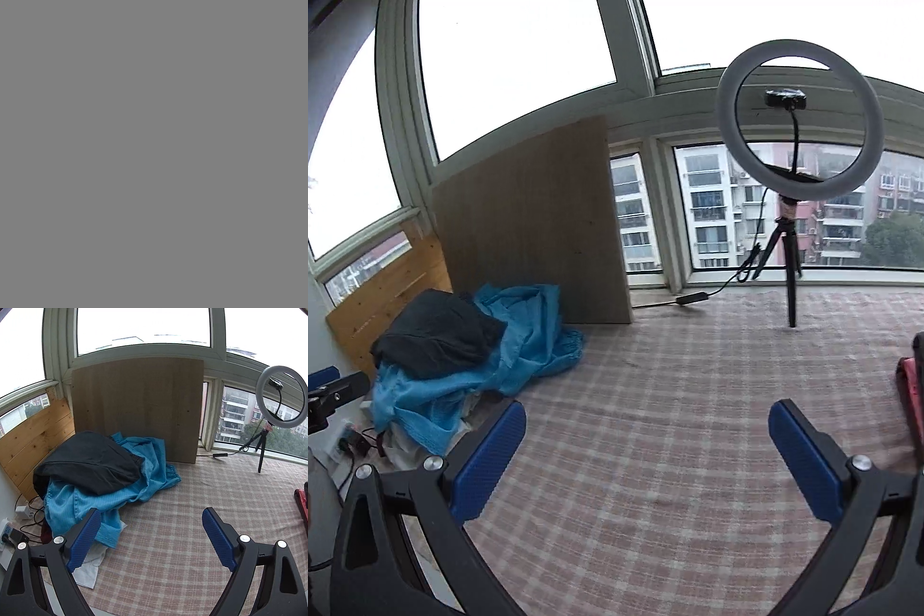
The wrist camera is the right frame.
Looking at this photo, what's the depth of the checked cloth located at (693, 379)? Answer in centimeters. 41.0 centimeters.
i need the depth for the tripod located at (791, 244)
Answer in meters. 0.402 meters.
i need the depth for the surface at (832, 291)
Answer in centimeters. 48.5 centimeters.
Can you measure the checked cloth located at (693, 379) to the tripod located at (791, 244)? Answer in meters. 0.266 meters.
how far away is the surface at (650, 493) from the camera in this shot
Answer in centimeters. 28.2 centimeters.
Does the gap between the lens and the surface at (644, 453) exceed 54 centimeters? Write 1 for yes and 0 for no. 0
